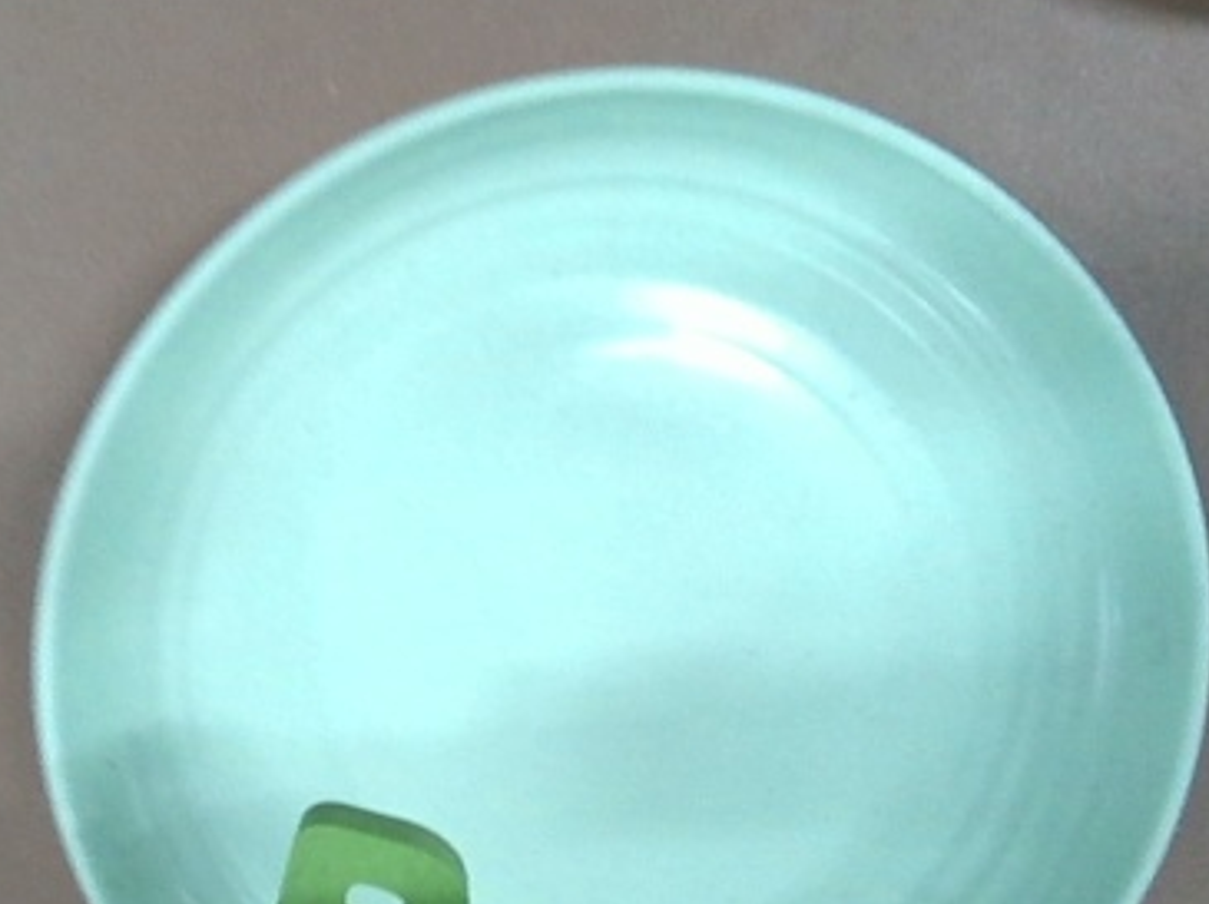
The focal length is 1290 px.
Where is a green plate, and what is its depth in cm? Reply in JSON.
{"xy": [640, 488], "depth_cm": 22.9}
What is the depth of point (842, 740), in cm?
23.7
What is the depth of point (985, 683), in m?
0.233
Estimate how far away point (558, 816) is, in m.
0.239
